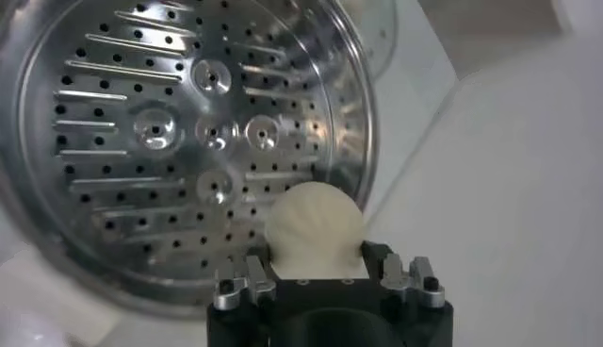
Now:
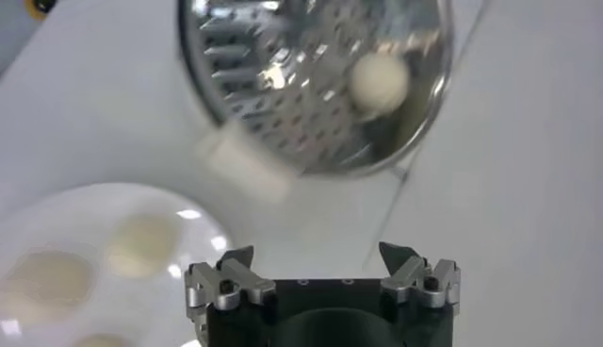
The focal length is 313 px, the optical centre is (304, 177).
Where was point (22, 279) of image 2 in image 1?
out of view
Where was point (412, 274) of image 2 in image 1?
on the gripper
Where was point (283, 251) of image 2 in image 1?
out of view
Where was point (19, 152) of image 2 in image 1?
out of view
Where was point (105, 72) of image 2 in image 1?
out of view
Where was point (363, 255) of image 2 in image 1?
out of view
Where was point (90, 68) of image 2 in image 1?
out of view
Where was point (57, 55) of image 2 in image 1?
out of view
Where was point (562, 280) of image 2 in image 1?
out of view
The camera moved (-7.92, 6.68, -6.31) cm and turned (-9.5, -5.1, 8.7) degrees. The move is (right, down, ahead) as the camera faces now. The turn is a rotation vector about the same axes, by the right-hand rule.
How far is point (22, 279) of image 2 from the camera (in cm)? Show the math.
Match in image 1: out of view, so can't triangulate
Estimated depth ≈ 36.5 cm
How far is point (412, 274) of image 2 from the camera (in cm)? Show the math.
Match in image 1: it moves with the camera, so can't triangulate
Estimated depth ≈ 16.5 cm
